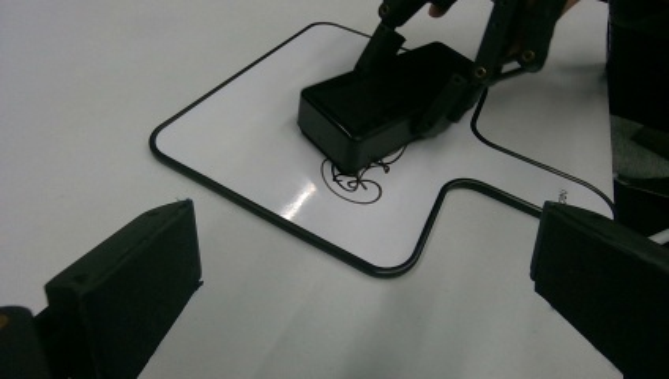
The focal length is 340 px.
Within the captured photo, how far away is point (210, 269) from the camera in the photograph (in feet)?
0.492

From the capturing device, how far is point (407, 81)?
0.676 ft

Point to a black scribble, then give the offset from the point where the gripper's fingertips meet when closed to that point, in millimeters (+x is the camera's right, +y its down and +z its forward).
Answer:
(355, 180), offset (2, -12, 76)

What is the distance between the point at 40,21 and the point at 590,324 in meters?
0.379

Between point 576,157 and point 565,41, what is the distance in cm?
18.9

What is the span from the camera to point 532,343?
0.145 metres

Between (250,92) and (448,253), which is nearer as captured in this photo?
(448,253)

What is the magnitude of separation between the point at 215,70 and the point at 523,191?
0.220 meters

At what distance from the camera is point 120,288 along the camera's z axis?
2.39 inches

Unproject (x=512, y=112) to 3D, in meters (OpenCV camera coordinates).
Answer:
(0.131, -0.057, 0.253)

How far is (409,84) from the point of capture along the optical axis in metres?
0.204

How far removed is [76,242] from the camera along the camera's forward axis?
15.2 centimetres

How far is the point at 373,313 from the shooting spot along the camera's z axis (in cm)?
14.5

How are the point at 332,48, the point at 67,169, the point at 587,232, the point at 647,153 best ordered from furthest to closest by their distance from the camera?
the point at 647,153 → the point at 332,48 → the point at 67,169 → the point at 587,232

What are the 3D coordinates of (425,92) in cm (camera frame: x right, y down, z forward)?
(5.4, -5.8, 20.2)

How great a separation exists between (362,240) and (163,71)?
0.187 meters

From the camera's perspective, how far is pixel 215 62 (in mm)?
254

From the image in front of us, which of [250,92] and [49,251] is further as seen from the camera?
[250,92]
